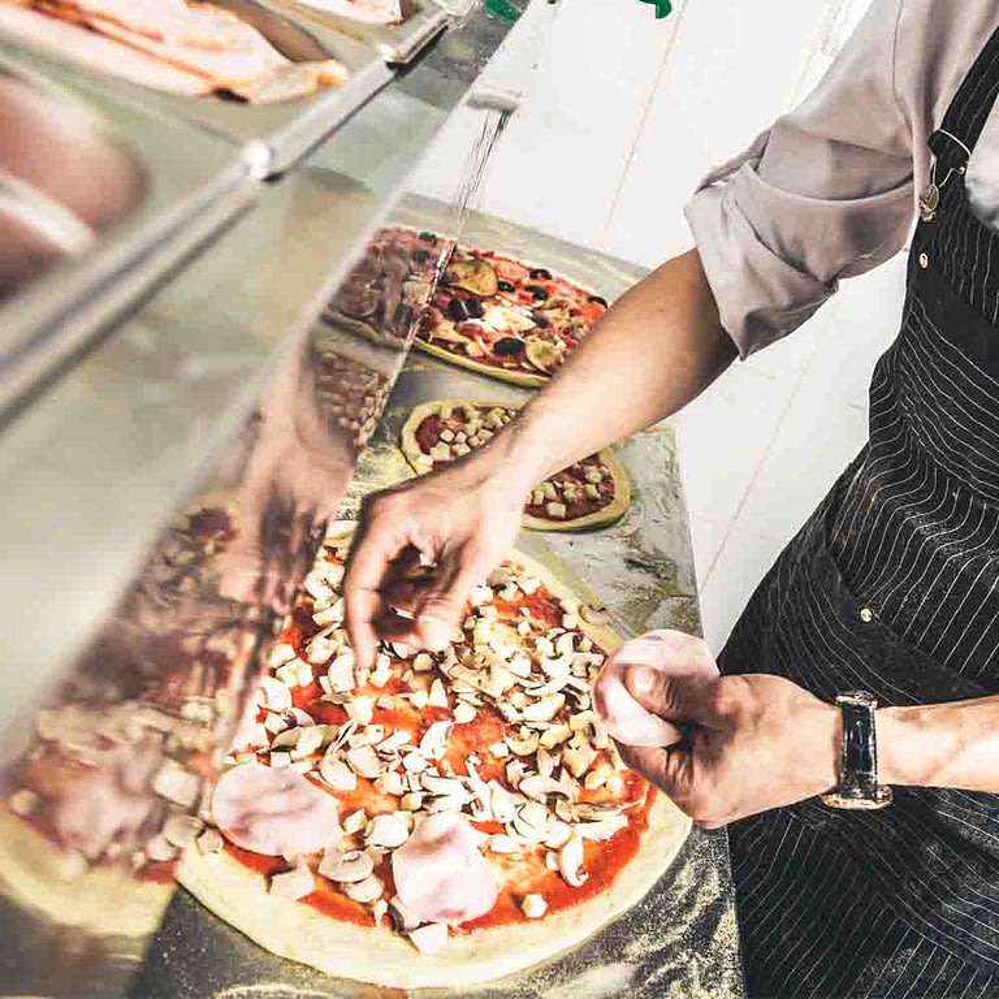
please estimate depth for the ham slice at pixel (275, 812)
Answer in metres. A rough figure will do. That's 1.01 metres.
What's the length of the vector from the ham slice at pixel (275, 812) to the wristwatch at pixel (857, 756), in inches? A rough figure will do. Best guess: 15 inches.
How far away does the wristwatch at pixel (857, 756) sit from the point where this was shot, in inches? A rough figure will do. The depth is 41 inches.
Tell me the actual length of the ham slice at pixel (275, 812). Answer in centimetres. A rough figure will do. I'd put the ham slice at pixel (275, 812) at 8 centimetres.
